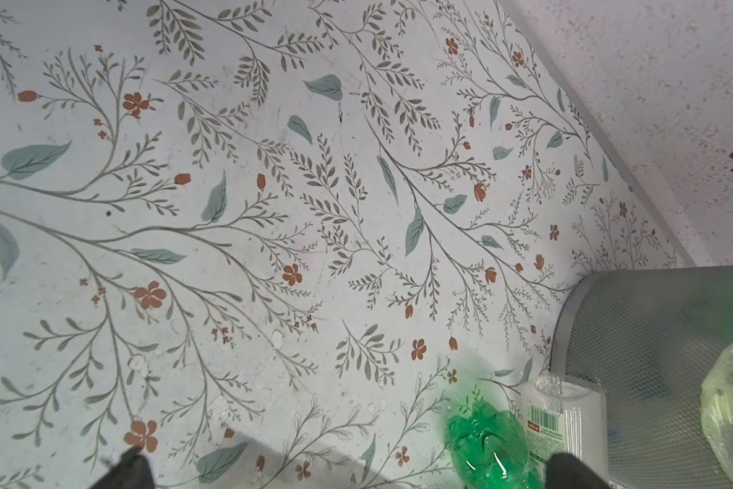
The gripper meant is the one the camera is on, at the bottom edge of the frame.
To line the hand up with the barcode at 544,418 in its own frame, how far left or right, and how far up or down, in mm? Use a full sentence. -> The in-plane displacement from the gripper axis to the barcode at 544,418 amounts to 170 mm to the right and 205 mm down.
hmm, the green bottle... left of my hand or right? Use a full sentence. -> To reach the green bottle, the hand has to go right.
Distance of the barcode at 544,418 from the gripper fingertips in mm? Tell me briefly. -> Distance from the fingertips to the barcode at 544,418: 331 mm.
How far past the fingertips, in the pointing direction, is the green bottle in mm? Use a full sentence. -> Along the gripper's pointing direction, the green bottle lies ahead of the fingertips by 159 mm.
